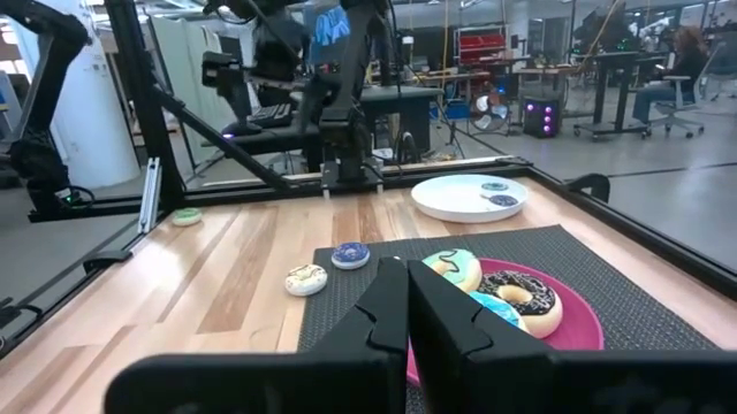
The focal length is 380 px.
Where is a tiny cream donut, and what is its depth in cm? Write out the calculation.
Position in the image: (305, 282)
Endpoints: (286, 280), (326, 280)
Size in pixels = 326 - 286 = 40 px
Actual size ≈ 4.7 cm
Distance = focal length × actual size / size in pixels = 380 × 4.7 / 40 = 44.6 cm
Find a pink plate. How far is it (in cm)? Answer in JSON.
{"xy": [577, 335], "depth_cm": 31.2}
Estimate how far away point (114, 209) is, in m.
0.736
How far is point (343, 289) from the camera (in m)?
0.433
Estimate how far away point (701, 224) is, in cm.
209.8
